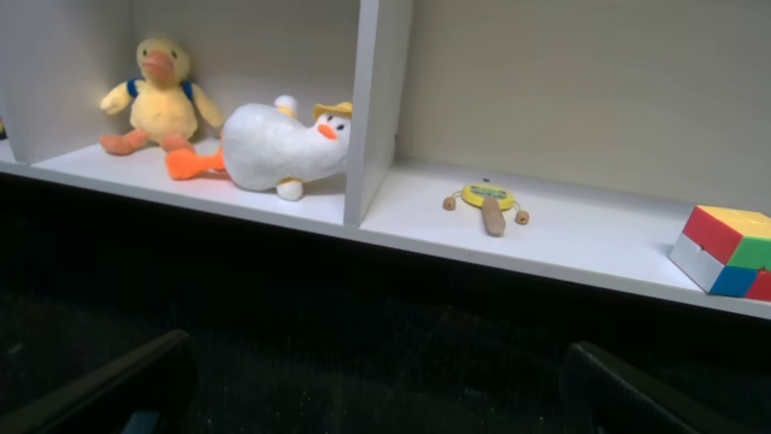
the yellow toy at <164, 95> sideways distance from gripper = 236 mm to the left.
the puzzle cube at <721, 252> lateral offset from the gripper axis = 240 mm to the right.
end effector approach offset of the yellow toy at <164, 95> = 346 mm.
gripper advance to level with the puzzle cube at <721, 252> = 169 mm.
